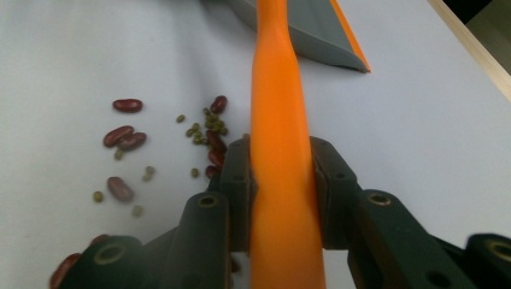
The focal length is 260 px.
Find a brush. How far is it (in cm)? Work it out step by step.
Location: (280, 175)
Edge pixels: (250, 146), (310, 143)
Size in pixels = sqrt((310 - 250)**2 + (146 - 143)**2) = 60 px
Physical size ~ 2.1 cm
Distance from the camera = focal length * physical size / size in pixels = 260 * 2.1 / 60 = 9.1 cm
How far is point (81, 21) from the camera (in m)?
0.19
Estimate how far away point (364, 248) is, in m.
0.07
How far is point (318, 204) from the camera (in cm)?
8.2
